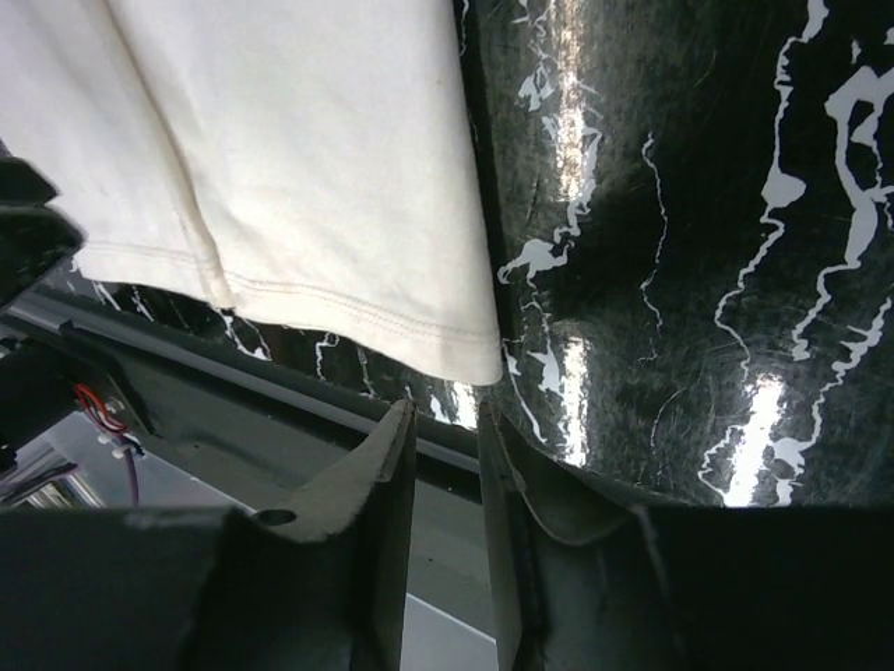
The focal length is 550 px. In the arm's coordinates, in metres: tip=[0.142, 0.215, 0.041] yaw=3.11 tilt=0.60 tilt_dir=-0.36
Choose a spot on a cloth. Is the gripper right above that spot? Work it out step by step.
Cloth: at (261, 160)
Where the gripper would land: (488, 364)
Offset right in the image ≈ -0.082 m
Offset up in the image ≈ 0.046 m
Image right, in the arm's axes = (cos(yaw), sin(yaw)) = (cos(3.11), sin(3.11)) = (-1.000, 0.032)
Image up, in the arm's axes = (-sin(yaw), cos(yaw)) = (-0.032, -1.000)
Move = offset right · image right + offset up · image up = -0.082 · (-1.000, 0.032) + 0.046 · (-0.032, -1.000) = (0.081, -0.049) m
Goal = tip + move = (0.142, 0.215) + (0.081, -0.049) = (0.223, 0.166) m
Distance to move = √(0.081² + (-0.049)²) = 0.095 m
Lined up (within 0.02 m)? 0.095 ≥ 0.02, so no
